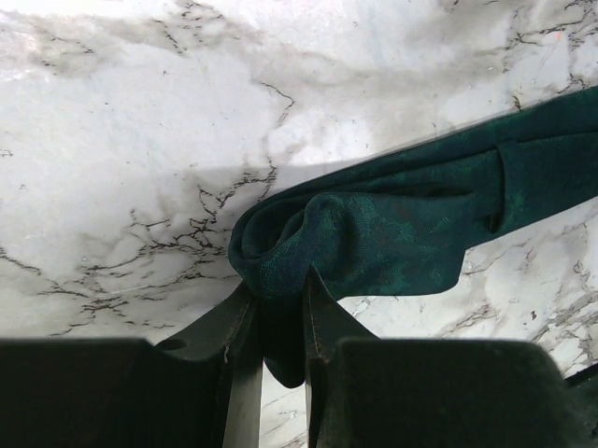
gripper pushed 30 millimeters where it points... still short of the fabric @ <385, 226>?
no
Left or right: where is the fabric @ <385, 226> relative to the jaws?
right
